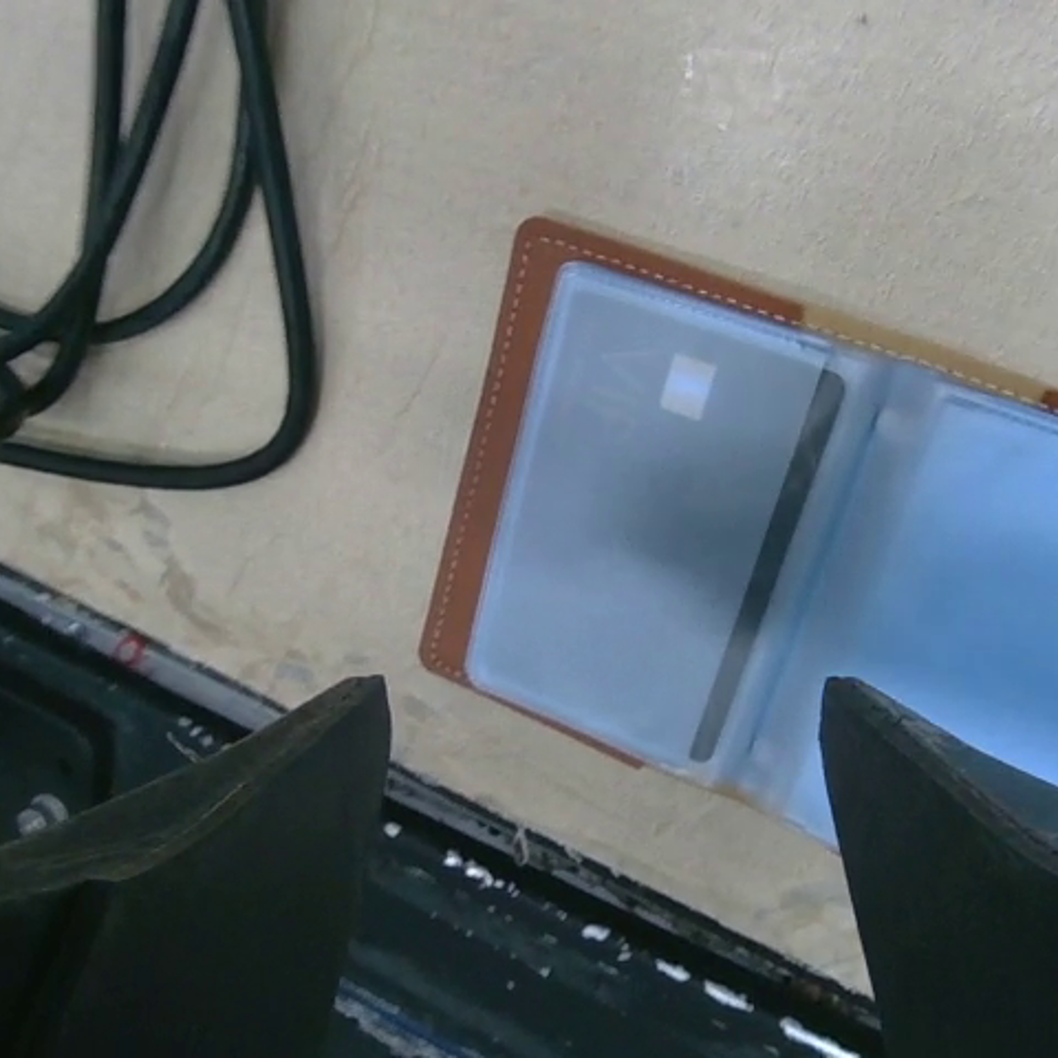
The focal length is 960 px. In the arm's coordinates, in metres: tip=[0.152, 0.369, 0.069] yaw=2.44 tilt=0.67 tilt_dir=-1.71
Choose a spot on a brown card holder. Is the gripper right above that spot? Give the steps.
Brown card holder: at (552, 243)
Spot straight below the gripper: (697, 615)
Gap right in the image ≈ -0.031 m
Gap up in the image ≈ 0.072 m
Image right, in the arm's axes = (cos(yaw), sin(yaw)) = (cos(2.44), sin(2.44)) = (-0.764, 0.645)
Image up, in the arm's axes = (-sin(yaw), cos(yaw)) = (-0.645, -0.764)
Move = gap right · image right + gap up · image up = -0.031 · (-0.764, 0.645) + 0.072 · (-0.645, -0.764) = (-0.023, -0.075) m
Target = tip + move = (0.152, 0.369) + (-0.023, -0.075) = (0.129, 0.294) m
Distance to move = √((-0.023)² + (-0.075)²) = 0.078 m
Lined up (within 0.02 m)? 0.078 ≥ 0.02, so no
